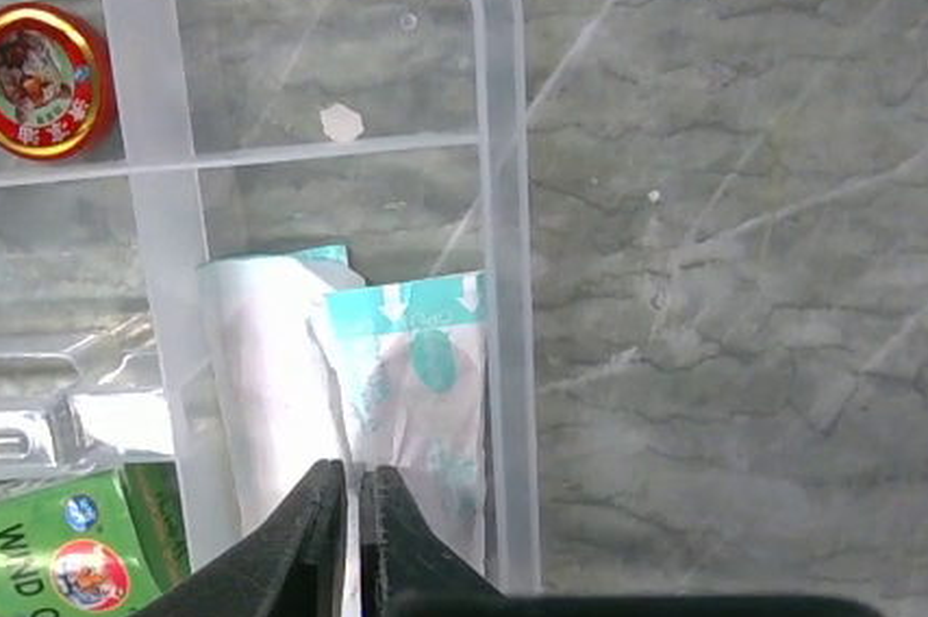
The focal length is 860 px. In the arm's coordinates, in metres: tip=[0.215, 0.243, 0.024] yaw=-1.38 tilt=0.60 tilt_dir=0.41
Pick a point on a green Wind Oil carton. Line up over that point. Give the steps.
Green Wind Oil carton: pixel (79, 552)
Spot straight below the gripper: (381, 450)
Gap right in the picture ≈ -0.053 m
Gap up in the picture ≈ -0.016 m
Picture right, in the arm's axes = (cos(yaw), sin(yaw)) = (cos(-1.38), sin(-1.38)) = (0.190, -0.982)
Picture up, in the arm's axes = (-sin(yaw), cos(yaw)) = (0.982, 0.190)
Move = gap right · picture right + gap up · picture up = -0.053 · (0.190, -0.982) + (-0.016) · (0.982, 0.190) = (-0.026, 0.049) m
Goal = tip + move = (0.215, 0.243) + (-0.026, 0.049) = (0.189, 0.292) m
Distance to move = √((-0.026)² + 0.049²) = 0.055 m
Lined up before the move (within 0.02 m)? 0.055 ≥ 0.02, so no
